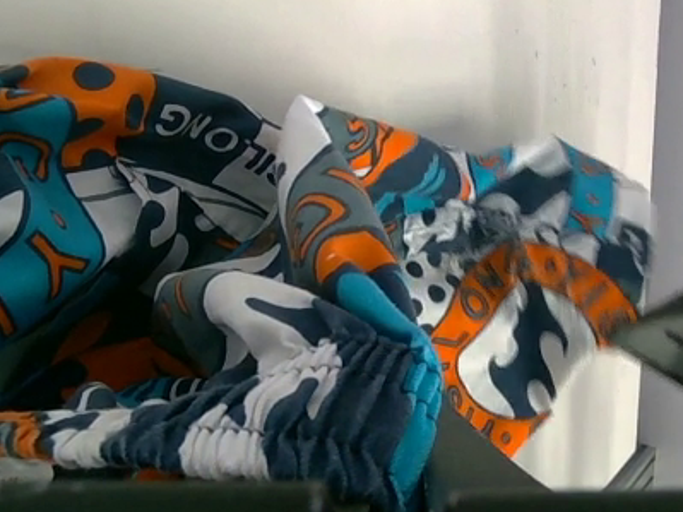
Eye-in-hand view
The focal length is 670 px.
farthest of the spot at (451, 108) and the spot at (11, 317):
spot at (451, 108)
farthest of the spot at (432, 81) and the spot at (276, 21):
spot at (432, 81)
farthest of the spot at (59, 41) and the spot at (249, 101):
spot at (249, 101)
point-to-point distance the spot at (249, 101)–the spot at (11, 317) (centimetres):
14.1
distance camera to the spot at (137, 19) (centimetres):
27.0
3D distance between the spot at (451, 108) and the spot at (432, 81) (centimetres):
2.6
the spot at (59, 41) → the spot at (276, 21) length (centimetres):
10.4
